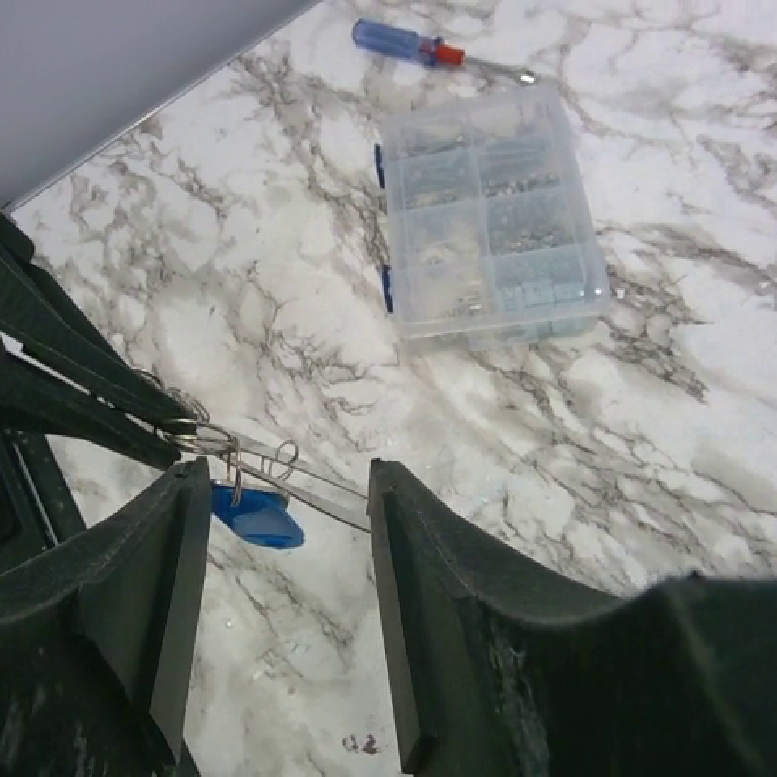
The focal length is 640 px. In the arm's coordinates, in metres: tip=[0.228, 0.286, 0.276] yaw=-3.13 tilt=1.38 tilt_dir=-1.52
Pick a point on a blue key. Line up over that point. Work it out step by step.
Blue key: at (258, 520)
Spot straight below the gripper: (410, 635)
Error right in the picture: about -0.020 m
Error up in the picture: about 0.002 m
Picture right, in the arm's axes = (cos(yaw), sin(yaw)) = (cos(-3.13), sin(-3.13)) = (-1.000, -0.012)
Picture up, in the arm's axes = (-sin(yaw), cos(yaw)) = (0.012, -1.000)
Move = error right * picture right + error up * picture up = -0.020 * (-1.000, -0.012) + 0.002 * (0.012, -1.000) = (0.020, -0.002) m
New position = tip + move = (0.228, 0.286) + (0.020, -0.002) = (0.248, 0.284) m
Distance to move = sqrt(0.020^2 + (-0.002)^2) = 0.02010 m
Lined up before moving (within 0.02 m)? 0.02010 >= 0.02, so no
